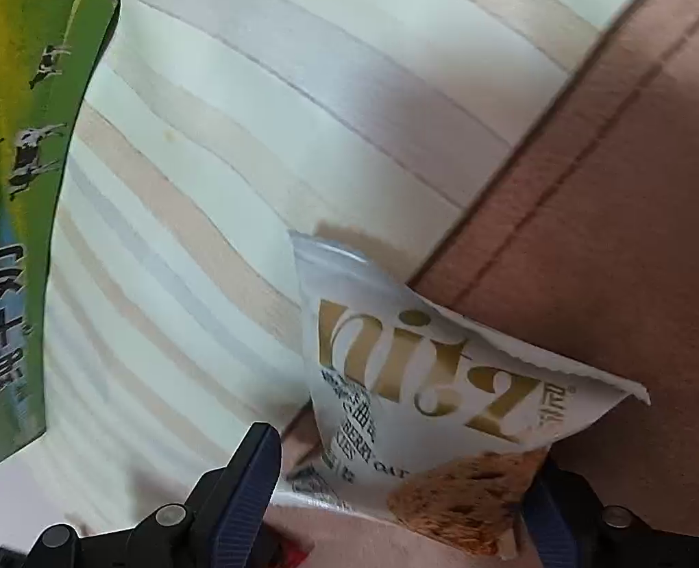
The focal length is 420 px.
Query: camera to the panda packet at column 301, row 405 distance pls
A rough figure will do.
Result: I don't see a panda packet.
